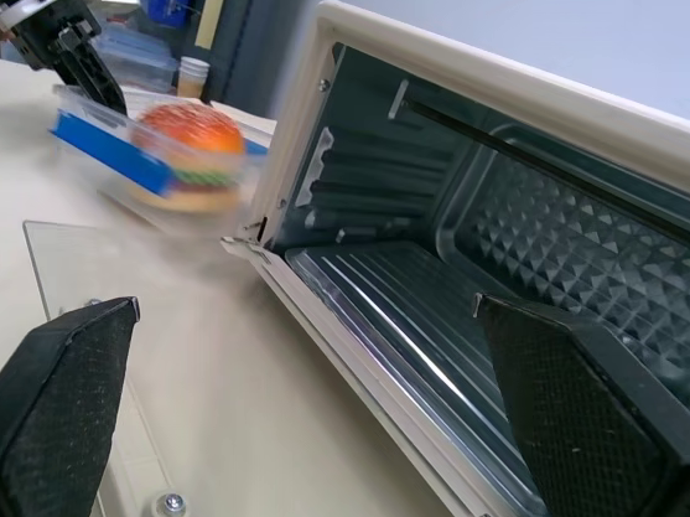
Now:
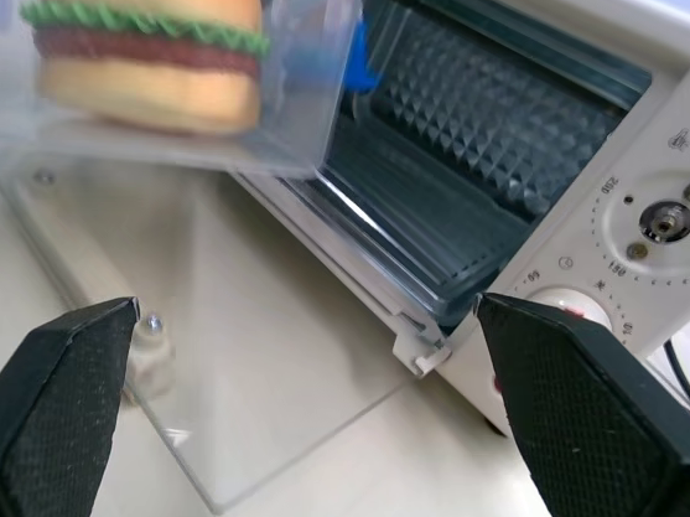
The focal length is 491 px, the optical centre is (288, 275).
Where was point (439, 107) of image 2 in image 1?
[532, 247]
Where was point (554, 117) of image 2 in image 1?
[676, 268]
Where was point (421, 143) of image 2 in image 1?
[512, 283]
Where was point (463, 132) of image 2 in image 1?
[563, 275]
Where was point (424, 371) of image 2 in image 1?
out of view
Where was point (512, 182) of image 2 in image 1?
[626, 339]
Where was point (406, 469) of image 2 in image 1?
out of view
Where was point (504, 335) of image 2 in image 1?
on the gripper
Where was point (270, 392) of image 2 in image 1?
out of view
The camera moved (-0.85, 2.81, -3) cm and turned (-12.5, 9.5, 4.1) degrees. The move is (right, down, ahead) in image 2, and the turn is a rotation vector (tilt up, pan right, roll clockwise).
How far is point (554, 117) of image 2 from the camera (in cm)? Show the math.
Same point in image 1: (676, 268)
Lens distortion: too large to triangulate
Depth by eye ≈ 36.0 cm
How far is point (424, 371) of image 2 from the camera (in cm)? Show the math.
Same point in image 1: out of view, so can't triangulate
Depth by eye ≈ 23.9 cm
